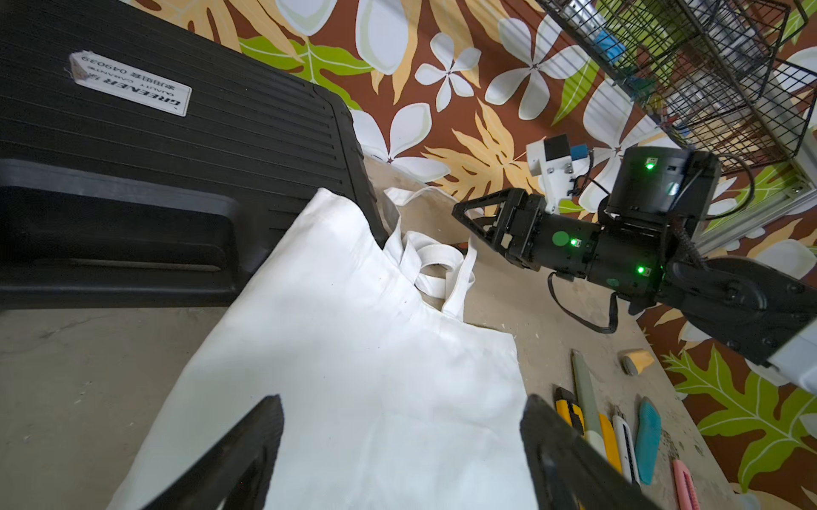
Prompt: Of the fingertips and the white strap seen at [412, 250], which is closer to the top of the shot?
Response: the white strap seen at [412, 250]

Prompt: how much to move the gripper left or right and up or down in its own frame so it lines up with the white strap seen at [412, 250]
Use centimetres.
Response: right 0.8cm, down 4.9cm

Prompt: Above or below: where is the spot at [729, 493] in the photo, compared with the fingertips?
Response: below

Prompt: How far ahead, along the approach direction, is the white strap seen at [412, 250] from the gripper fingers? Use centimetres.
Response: 21.0cm

